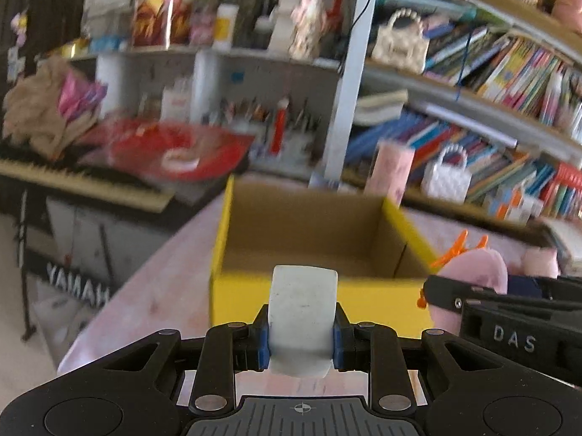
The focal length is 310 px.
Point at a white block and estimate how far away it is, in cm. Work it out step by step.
Location: (303, 315)
Endpoints: (267, 319), (334, 323)
Span in the image = sqrt((334 - 267)**2 + (323 - 319)**2) = 67 px
Actual span ~ 2.4 cm
Depth = focal length * actual span / span in the image = 310 * 2.4 / 67 = 11.1 cm
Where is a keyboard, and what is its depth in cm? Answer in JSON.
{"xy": [71, 180], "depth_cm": 56.0}
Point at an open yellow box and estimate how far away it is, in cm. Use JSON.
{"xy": [261, 239], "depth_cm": 46.1}
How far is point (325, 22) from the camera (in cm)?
64.5
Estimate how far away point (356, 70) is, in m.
0.628
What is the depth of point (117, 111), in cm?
90.4
